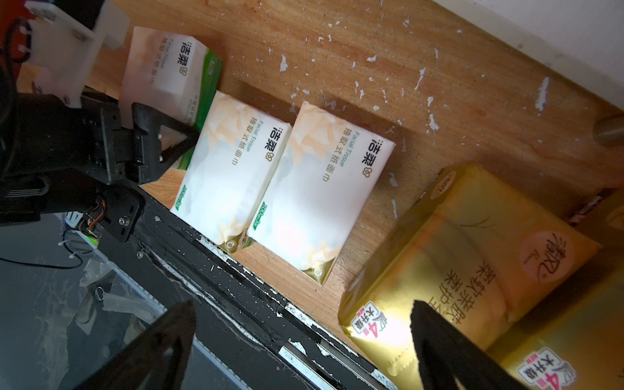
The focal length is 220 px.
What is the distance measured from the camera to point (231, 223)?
0.713 feet

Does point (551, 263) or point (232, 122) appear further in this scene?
point (232, 122)

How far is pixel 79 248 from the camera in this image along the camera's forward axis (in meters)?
0.354

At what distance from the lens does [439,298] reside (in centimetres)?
14.8

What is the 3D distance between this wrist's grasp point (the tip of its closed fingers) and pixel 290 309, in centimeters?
18.7

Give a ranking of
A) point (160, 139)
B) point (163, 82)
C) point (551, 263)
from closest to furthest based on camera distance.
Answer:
point (551, 263) < point (160, 139) < point (163, 82)

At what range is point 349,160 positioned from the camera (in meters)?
0.188

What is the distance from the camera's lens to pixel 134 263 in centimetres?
32.2

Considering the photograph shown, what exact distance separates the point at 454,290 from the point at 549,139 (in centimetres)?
16.7

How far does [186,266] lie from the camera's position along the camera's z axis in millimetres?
301

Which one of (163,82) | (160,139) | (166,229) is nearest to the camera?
(160,139)

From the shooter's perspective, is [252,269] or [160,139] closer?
[160,139]

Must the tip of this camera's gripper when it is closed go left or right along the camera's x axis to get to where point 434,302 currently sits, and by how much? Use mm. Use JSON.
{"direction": "right", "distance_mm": 87}

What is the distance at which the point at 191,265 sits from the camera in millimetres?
300

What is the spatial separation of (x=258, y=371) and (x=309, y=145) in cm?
26.3

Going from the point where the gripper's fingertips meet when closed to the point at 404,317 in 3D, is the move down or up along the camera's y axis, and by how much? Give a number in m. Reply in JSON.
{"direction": "down", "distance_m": 0.033}

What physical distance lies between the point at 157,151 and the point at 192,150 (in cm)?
5.2

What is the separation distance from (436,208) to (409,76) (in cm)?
13.9

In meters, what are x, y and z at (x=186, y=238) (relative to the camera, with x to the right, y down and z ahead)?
(-0.165, 0.063, 0.304)

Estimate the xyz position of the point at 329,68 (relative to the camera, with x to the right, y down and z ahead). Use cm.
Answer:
(2.8, -13.0, 25.0)

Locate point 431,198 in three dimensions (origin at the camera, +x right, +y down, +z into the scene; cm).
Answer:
(10.6, 0.6, 18.2)

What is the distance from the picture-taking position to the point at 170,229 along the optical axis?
0.311 meters

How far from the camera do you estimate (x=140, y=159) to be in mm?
191

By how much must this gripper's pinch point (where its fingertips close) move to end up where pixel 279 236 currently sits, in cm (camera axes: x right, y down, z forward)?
(-2.5, -1.1, 10.8)

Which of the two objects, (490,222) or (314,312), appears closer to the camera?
(490,222)

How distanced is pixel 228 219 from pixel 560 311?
258mm

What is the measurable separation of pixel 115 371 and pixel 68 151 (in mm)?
185
